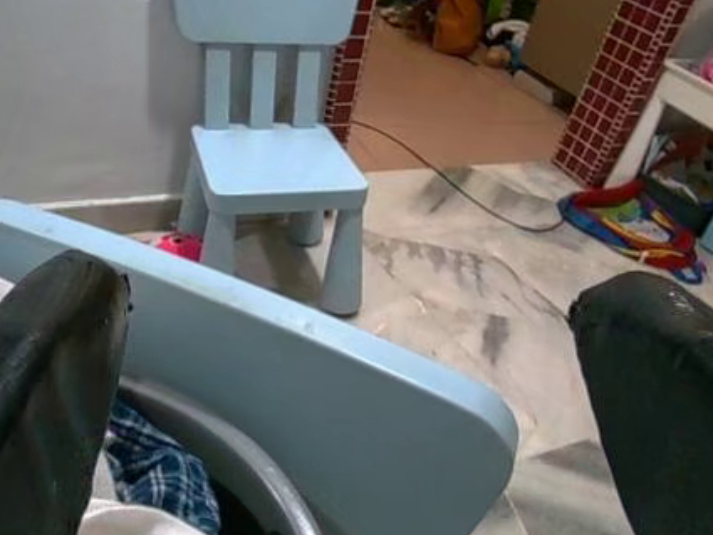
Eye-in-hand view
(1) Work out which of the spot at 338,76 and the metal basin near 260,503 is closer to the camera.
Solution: metal basin near 260,503
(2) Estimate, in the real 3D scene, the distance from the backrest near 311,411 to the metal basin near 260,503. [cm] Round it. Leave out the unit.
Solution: 5
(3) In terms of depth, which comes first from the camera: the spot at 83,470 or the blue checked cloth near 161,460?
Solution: spot at 83,470
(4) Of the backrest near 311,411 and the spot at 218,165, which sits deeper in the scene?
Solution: spot at 218,165
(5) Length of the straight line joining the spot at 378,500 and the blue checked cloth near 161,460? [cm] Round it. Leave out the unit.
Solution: 13
